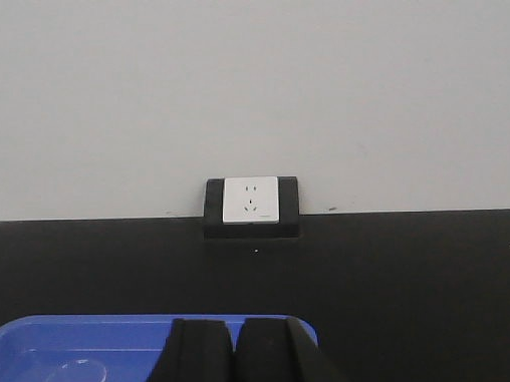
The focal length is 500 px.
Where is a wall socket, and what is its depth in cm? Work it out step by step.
Pixel: (250, 198)
Edges: (223, 200), (278, 200)
Size in the image = 278 − 223 = 55 px
Real size ≈ 8.6 cm
Depth = focal length × real size ÷ size in the image = 500 × 8.6 ÷ 55 = 78.2 cm
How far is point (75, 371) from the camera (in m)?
0.42
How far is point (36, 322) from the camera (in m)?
0.53
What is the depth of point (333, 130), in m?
0.77
